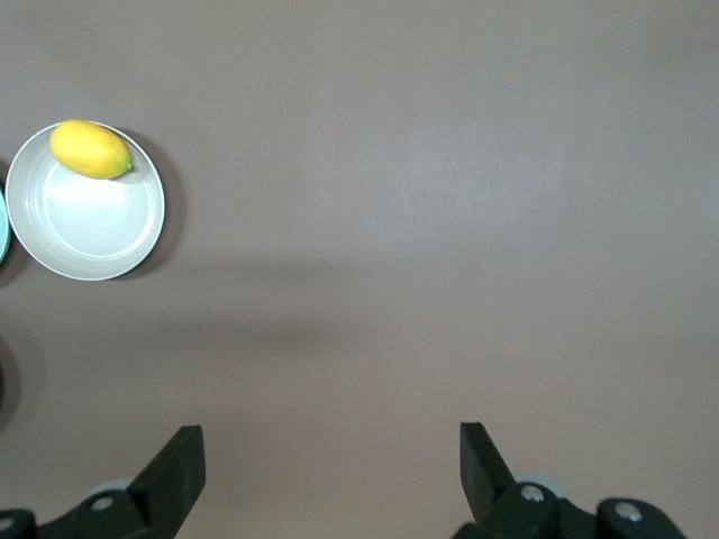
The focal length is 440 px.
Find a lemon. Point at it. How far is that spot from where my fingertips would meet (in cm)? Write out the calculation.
Where the fingertips would meet: pixel (333, 429), depth ~ 16.4 cm
Lemon: pixel (85, 146), depth ~ 49.1 cm
Forward = object depth - fingertip depth = 49.1 - 16.4 = 32.7 cm
Right of the fingertips ~ -30.4 cm
Down from the fingertips ~ -20.2 cm
Distance = sqrt(forward**2 + right**2 + down**2) = sqrt(32.7**2 + (-30.4)**2 + (-20.2)**2) = 49.0 cm
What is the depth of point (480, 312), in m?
0.576
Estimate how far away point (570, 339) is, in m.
0.579
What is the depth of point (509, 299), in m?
0.573
